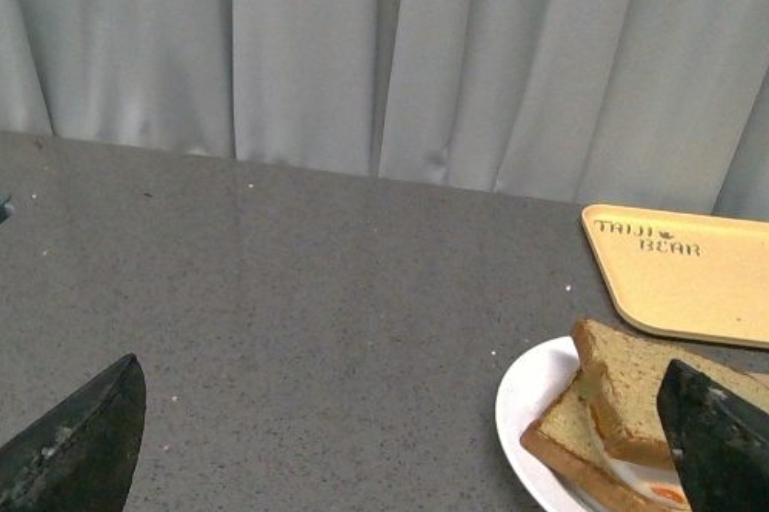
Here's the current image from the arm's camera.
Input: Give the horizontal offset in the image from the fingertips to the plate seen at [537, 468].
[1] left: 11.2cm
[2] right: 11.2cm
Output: 2
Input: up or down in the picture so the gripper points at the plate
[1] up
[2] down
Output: 2
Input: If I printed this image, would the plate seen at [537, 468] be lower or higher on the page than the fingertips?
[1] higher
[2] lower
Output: 2
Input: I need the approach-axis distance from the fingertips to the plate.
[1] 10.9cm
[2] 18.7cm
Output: 2
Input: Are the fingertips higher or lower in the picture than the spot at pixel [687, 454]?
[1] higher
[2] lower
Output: 1
